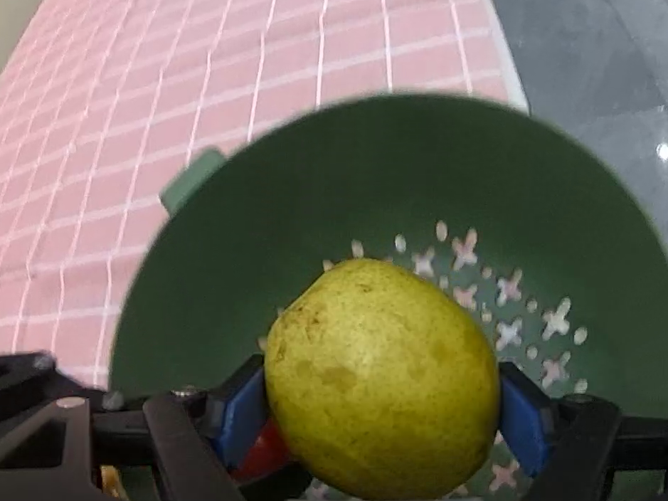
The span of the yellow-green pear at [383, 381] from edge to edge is 0.058 meters.
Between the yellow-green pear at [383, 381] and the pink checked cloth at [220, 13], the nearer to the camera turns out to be the yellow-green pear.
